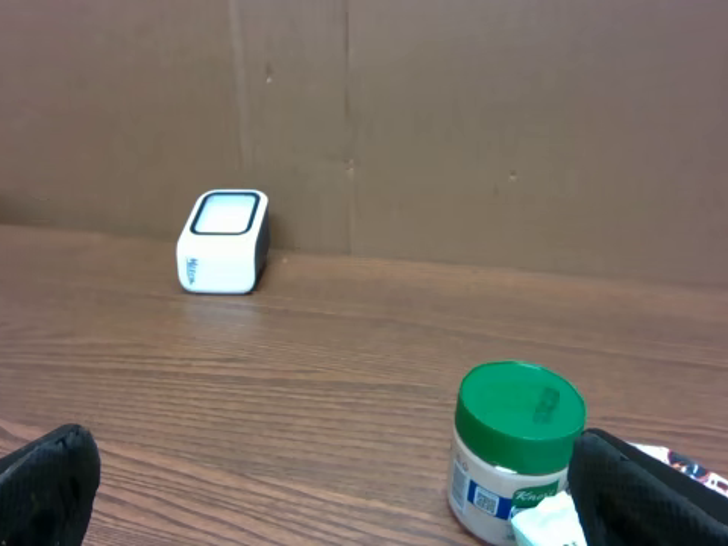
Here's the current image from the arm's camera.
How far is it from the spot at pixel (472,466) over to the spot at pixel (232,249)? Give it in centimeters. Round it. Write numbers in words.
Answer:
Thirty-five centimetres
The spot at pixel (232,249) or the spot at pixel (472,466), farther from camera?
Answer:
The spot at pixel (232,249)
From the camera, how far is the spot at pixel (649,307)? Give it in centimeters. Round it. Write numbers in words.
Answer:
Fifty-two centimetres
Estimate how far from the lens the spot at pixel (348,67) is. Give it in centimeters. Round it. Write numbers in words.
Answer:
Fifty-six centimetres
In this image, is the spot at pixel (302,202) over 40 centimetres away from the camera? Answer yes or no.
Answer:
Yes
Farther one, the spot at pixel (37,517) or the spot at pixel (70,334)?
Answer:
The spot at pixel (70,334)
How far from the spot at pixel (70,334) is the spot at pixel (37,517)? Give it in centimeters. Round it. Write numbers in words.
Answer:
Forty-six centimetres
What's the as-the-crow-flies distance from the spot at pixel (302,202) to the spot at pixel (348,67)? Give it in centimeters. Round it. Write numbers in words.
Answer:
Eighteen centimetres
